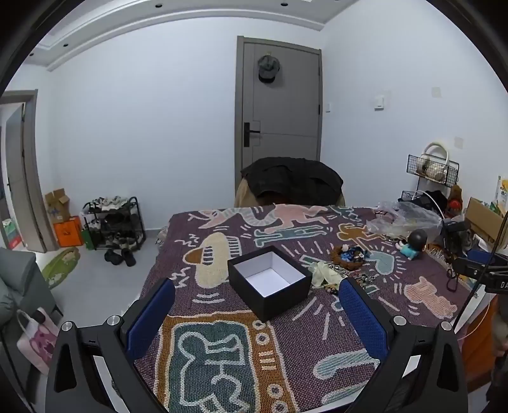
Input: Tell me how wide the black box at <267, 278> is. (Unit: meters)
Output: 0.120 meters
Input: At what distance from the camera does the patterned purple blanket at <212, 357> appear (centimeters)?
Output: 22.2 centimeters
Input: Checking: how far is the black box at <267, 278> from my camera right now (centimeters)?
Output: 38.6 centimeters
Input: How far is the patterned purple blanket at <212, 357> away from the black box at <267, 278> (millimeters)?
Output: 199 millimeters
